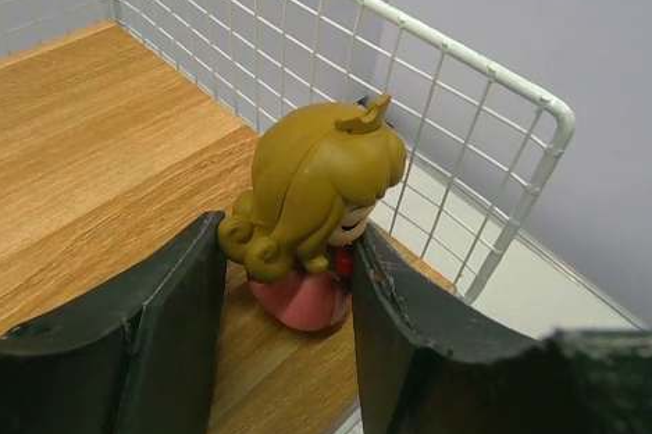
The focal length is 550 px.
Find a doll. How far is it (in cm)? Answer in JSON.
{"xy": [328, 160], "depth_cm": 11.3}
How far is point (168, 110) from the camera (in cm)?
20.5
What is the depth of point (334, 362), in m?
0.141
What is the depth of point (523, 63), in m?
0.668
